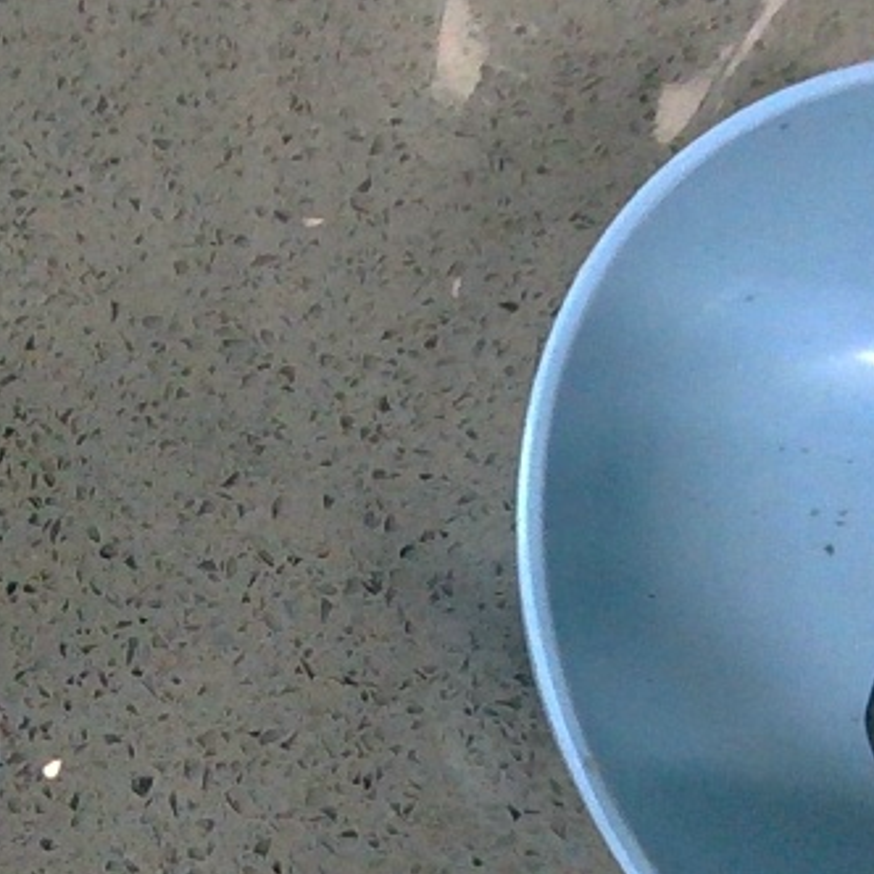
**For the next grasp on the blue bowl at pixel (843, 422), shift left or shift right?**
Right.

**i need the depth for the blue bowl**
0.181 metres.

